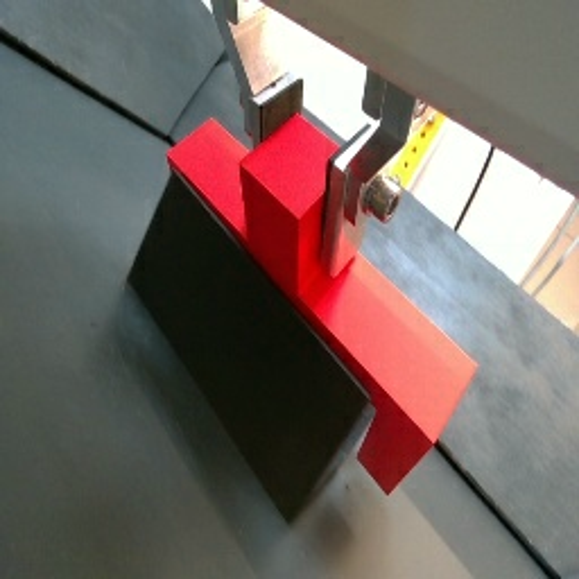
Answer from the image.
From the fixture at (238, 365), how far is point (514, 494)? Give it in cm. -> Looks like 28.7 cm.
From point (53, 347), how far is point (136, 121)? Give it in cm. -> Looks like 38.6 cm.
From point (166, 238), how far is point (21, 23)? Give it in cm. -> Looks like 29.5 cm.
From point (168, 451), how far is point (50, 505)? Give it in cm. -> Looks like 3.9 cm.
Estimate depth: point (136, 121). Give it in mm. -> 445 mm.
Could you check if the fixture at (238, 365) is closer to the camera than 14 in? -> Yes.
